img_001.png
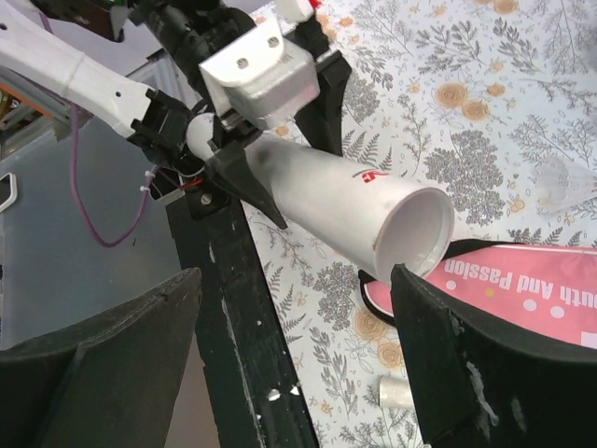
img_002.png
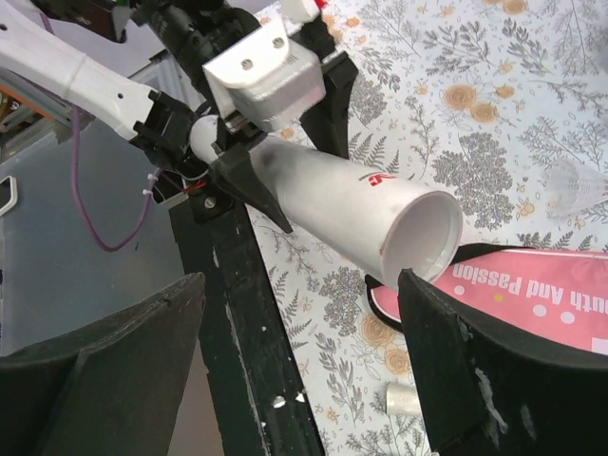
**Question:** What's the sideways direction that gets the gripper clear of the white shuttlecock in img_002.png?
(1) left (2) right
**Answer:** (1) left

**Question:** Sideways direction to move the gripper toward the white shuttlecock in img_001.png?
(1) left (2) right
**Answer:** (2) right

